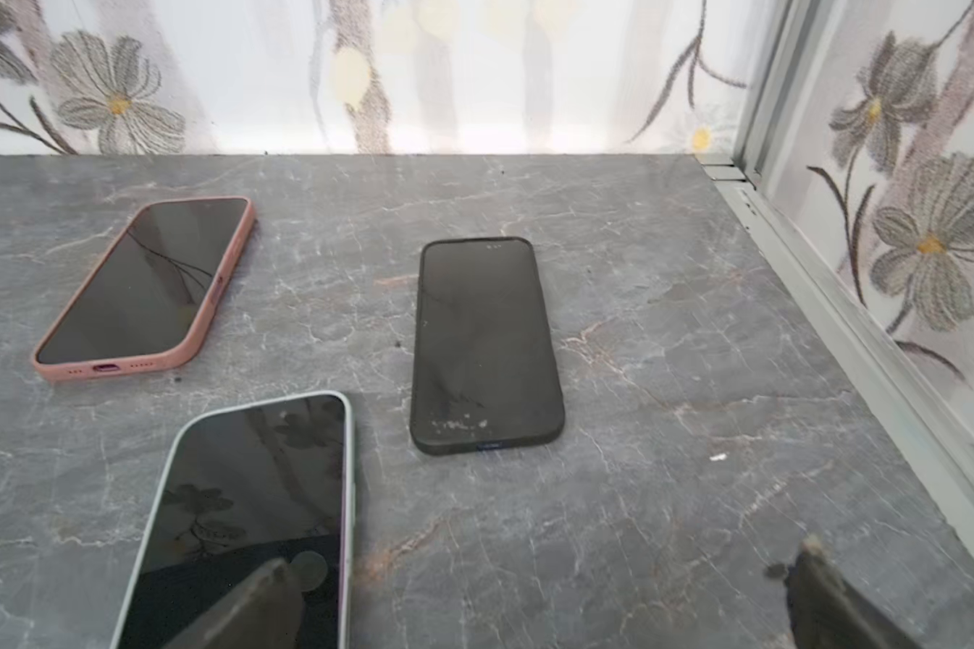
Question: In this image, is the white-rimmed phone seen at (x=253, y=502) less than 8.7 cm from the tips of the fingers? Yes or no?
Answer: no

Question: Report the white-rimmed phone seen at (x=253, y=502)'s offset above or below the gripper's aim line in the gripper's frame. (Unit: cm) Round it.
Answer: It's 7 cm down.

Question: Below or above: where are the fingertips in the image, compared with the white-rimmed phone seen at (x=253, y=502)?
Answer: In the image, the fingertips are below the white-rimmed phone seen at (x=253, y=502).

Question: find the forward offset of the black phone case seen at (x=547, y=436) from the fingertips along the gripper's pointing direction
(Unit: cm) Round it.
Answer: I'd say 12 cm.

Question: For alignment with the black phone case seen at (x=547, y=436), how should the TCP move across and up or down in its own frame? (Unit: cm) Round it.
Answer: The gripper should go 1 cm right and 7 cm down.

